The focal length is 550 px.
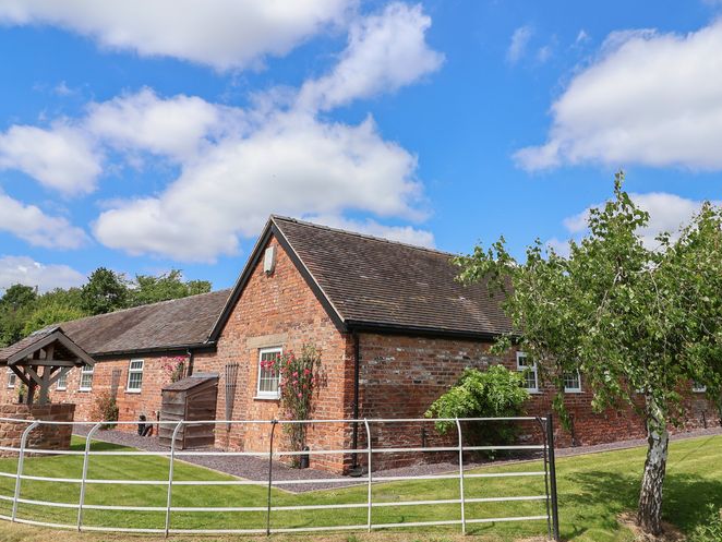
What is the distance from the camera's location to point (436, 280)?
17898mm

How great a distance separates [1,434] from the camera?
630 inches

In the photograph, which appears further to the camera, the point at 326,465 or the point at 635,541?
the point at 326,465

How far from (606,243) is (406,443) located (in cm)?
767

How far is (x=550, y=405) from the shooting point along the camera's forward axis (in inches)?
662

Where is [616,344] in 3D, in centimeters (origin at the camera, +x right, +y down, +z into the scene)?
(385, 111, 805)

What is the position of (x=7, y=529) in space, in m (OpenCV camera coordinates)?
(-5.40, 3.96, 8.80)

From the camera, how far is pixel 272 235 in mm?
17448

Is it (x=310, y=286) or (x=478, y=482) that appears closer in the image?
(x=478, y=482)

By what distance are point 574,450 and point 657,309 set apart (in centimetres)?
982

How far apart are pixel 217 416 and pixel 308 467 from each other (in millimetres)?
5469

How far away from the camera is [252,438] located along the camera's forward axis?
1681 cm

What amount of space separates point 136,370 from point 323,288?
45.7ft

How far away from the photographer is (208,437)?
60.2ft

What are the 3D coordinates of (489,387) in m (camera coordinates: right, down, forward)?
(3.40, 3.09, 14.34)

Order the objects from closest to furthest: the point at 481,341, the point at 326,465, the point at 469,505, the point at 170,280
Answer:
the point at 469,505
the point at 326,465
the point at 481,341
the point at 170,280

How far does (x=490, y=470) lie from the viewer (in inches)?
510

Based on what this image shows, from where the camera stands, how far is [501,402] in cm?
1419

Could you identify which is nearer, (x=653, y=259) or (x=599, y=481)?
(x=653, y=259)

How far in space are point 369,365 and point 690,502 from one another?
24.4 ft

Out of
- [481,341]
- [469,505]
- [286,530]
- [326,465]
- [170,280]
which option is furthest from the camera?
[170,280]

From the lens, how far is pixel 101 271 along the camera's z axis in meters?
67.0

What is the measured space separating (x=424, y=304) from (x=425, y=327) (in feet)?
4.71
